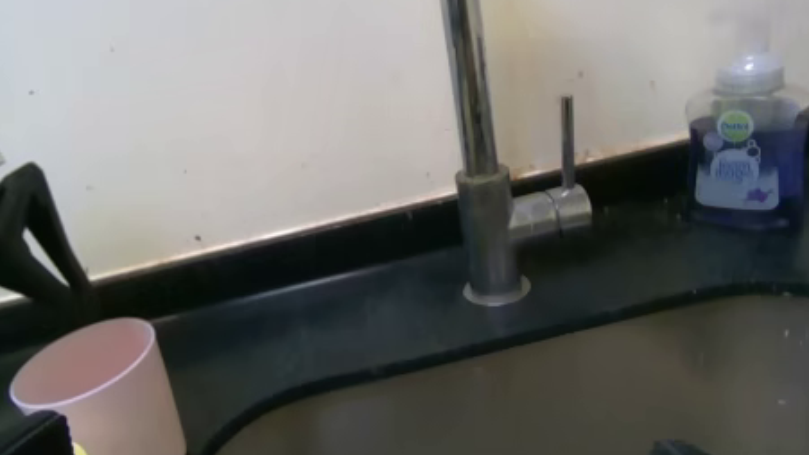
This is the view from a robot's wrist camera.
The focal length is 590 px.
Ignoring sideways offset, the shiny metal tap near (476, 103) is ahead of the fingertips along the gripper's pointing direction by 0.281 metres.
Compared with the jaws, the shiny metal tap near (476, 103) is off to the right.
